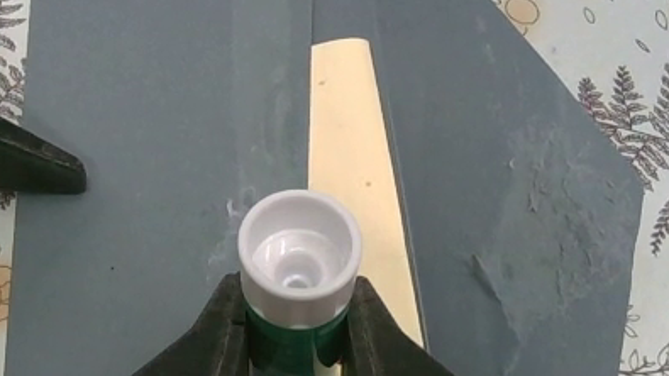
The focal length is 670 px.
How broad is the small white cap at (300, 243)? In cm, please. Best guess: 1.9 cm.
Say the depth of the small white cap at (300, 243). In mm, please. 108 mm or so.
